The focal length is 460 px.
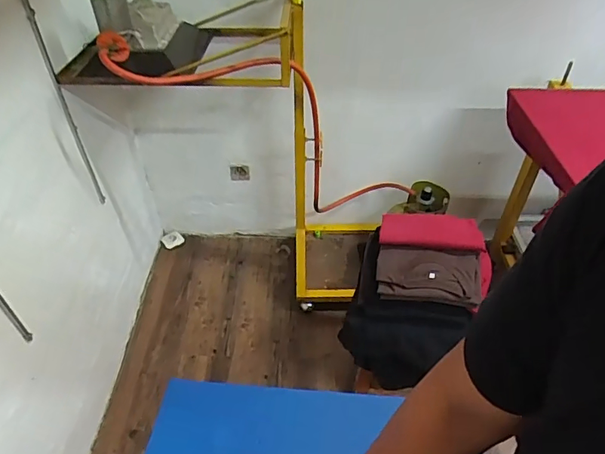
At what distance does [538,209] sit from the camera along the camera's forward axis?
1.850 metres

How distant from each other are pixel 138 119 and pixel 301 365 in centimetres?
103.8

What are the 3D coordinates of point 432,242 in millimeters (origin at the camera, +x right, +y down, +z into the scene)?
(334, 41, 1176)

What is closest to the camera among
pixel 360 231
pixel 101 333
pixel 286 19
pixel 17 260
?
pixel 17 260

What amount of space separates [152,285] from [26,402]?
779mm

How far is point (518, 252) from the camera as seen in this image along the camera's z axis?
183.1 cm

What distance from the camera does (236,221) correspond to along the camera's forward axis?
206.6 centimetres

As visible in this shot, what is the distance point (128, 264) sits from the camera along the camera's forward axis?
1.703 meters

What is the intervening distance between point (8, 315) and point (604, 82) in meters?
1.785

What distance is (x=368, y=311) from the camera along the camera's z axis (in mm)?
1140

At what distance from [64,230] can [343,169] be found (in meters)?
0.915

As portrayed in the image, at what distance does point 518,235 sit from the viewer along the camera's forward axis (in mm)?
1841

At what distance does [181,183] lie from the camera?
191.1 centimetres

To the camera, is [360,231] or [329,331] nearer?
[329,331]

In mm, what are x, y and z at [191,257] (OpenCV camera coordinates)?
(-480, 131, 2023)

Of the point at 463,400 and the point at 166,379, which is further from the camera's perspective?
the point at 166,379

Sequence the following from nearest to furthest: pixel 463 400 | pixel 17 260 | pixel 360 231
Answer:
pixel 463 400 < pixel 17 260 < pixel 360 231

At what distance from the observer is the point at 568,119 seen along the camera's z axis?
1.408 meters

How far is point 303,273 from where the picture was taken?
1788 mm

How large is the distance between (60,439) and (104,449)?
0.186 metres

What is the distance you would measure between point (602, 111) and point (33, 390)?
1.809m

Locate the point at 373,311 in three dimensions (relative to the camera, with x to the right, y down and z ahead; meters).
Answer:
(0.177, 0.209, 1.138)

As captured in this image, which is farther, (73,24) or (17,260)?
(73,24)
